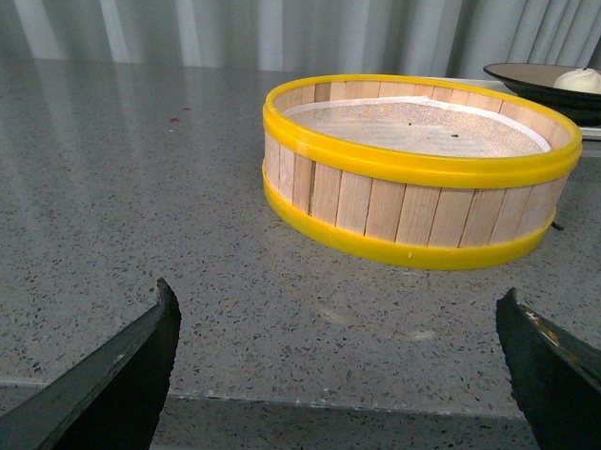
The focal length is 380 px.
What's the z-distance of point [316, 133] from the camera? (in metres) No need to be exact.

0.22

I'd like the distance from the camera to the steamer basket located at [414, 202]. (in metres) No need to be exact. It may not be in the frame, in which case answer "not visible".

0.20

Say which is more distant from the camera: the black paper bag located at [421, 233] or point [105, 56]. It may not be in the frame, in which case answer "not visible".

not visible

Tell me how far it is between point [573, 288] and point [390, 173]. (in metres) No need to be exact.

0.13

